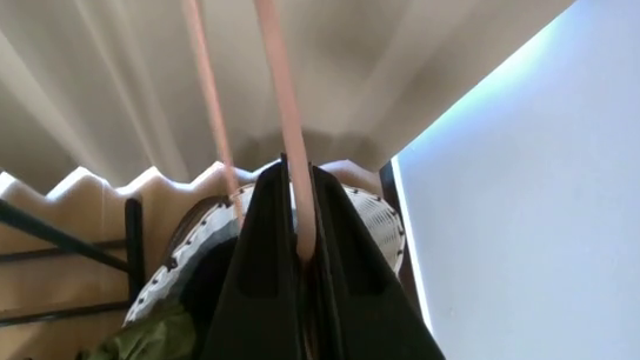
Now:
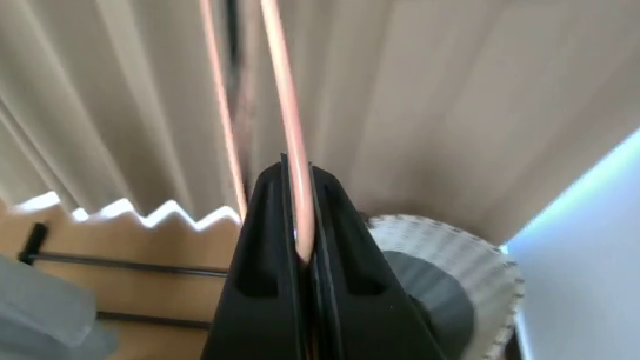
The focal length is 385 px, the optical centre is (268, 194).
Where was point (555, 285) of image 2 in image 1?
[444, 208]
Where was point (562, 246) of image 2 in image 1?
[451, 171]
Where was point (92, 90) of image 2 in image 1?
out of view
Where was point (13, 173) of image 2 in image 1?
out of view
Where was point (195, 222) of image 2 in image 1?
[45, 194]
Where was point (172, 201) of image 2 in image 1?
[6, 173]
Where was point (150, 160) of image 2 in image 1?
out of view
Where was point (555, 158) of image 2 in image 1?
[446, 78]
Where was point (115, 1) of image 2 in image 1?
out of view
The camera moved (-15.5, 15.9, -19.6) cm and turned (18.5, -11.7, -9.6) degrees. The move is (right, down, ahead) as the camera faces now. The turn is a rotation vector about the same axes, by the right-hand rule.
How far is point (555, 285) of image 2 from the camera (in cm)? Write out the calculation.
In image 1: (444, 208)
Lens distortion: small
With the camera's turn undone = (444, 208) rotated by (-18.5, 11.7, 9.6) degrees = (554, 394)
Shift in y = 394 - 285 = 109 px
Pixels from centre = 394 - 194 = 200 px
Depth = (focal length × move down - pixels from centre × move ahead) / shift = (385 × 15.9 - 200 × (-19.6)) / 109 = (6121.5 - (-3920)) / 109 = 10041.5 / 109 = 92.1 cm
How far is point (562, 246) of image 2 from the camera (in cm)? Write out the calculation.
In image 1: (451, 171)
Lens distortion: small
With the camera's turn undone = (451, 171) rotated by (-18.5, 11.7, 9.6) degrees = (563, 348)
Shift in y = 348 - 246 = 102 px
Pixels from centre = 348 - 194 = 154 px
Depth = (focal length × move down - pixels from centre × move ahead) / shift = (385 × 15.9 - 154 × (-19.6)) / 102 = (6121.5 - (-3018.4)) / 102 = 9139.9 / 102 = 89.6 cm
